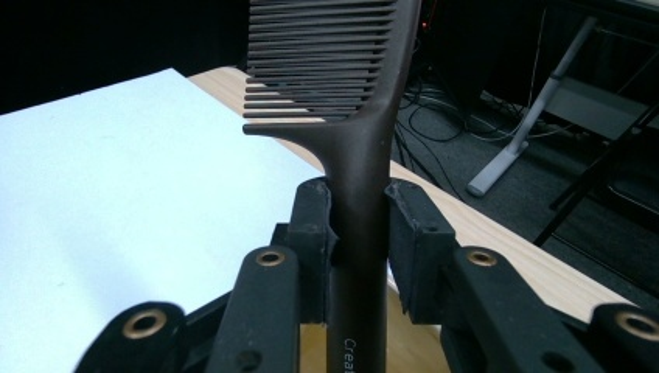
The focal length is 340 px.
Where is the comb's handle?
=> The comb's handle is between the two gripper jaws.
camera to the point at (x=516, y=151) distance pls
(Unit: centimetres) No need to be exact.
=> About 153 cm
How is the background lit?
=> Dim and mostly dark
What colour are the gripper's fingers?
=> The gripper's fingers are black.
